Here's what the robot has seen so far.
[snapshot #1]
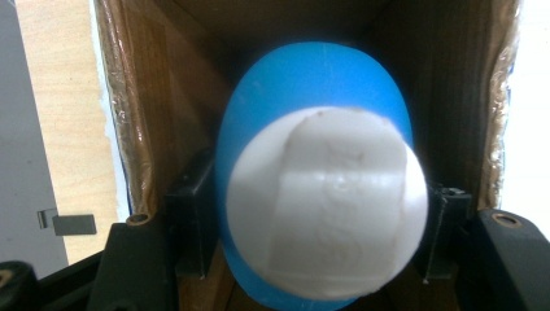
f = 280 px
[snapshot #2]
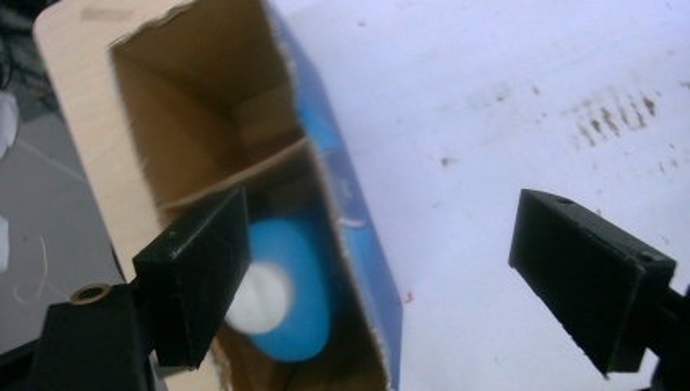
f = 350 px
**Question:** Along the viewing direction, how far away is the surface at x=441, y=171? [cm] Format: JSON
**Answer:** {"value_cm": 33.5}

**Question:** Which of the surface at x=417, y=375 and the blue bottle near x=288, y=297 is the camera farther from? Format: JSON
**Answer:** {"value": "surface at x=417, y=375"}

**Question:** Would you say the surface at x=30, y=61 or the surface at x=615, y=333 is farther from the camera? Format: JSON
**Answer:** {"value": "surface at x=30, y=61"}

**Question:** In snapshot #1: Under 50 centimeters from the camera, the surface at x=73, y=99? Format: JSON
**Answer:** {"value": true}

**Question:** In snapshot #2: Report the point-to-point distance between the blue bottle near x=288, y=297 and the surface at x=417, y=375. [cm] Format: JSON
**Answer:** {"value_cm": 24.0}

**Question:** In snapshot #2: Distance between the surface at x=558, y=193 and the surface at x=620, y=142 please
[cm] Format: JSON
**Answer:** {"value_cm": 6.7}

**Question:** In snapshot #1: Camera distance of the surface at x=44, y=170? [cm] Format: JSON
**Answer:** {"value_cm": 103.3}

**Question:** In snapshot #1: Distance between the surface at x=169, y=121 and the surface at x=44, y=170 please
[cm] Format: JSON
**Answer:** {"value_cm": 124.4}

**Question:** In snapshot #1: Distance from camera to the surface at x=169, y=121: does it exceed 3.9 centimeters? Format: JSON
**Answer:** {"value": true}

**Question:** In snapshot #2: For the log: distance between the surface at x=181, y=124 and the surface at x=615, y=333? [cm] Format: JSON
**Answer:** {"value_cm": 26.3}

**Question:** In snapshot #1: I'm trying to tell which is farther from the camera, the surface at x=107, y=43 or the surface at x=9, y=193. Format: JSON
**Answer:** {"value": "surface at x=9, y=193"}

